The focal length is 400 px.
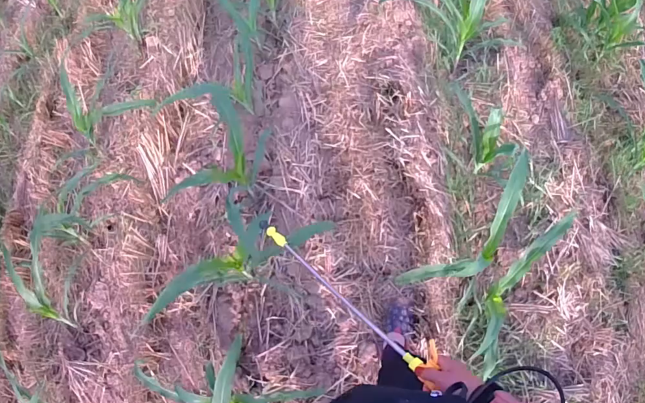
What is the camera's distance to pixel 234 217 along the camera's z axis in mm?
1093

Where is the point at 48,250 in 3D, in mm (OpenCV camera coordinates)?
(-1125, 161, 1334)

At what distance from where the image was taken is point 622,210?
116.5 cm

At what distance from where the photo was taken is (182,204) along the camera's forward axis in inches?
53.94

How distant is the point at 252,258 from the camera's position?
108.1cm

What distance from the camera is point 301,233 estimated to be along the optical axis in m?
1.330

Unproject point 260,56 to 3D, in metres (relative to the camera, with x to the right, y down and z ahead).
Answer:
(-0.273, -0.617, 1.613)

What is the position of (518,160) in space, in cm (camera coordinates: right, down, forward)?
(50.8, -11.5, 95.3)

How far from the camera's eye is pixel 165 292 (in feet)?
3.099

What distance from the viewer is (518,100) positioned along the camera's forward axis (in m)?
1.370

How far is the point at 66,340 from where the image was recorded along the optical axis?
1218mm

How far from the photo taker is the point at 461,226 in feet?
4.091

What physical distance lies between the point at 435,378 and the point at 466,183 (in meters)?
0.880
